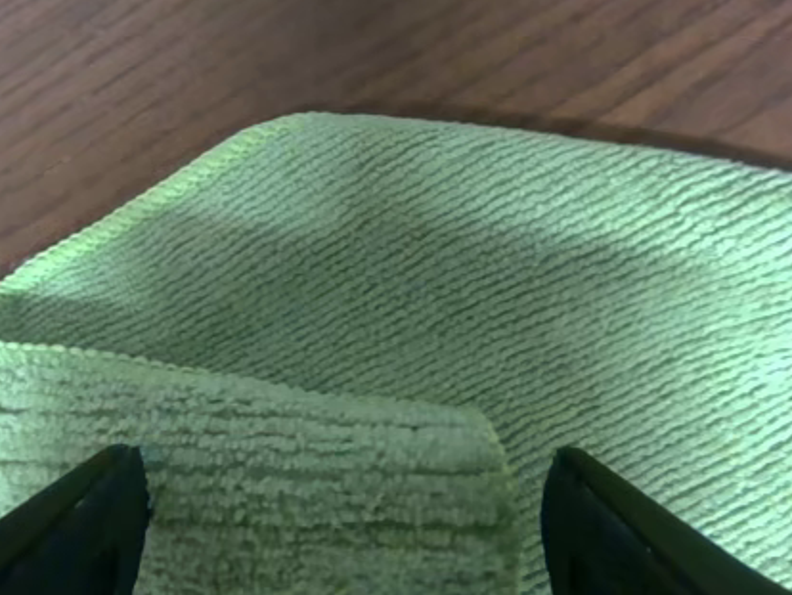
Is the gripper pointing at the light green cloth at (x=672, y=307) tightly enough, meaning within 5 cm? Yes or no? no
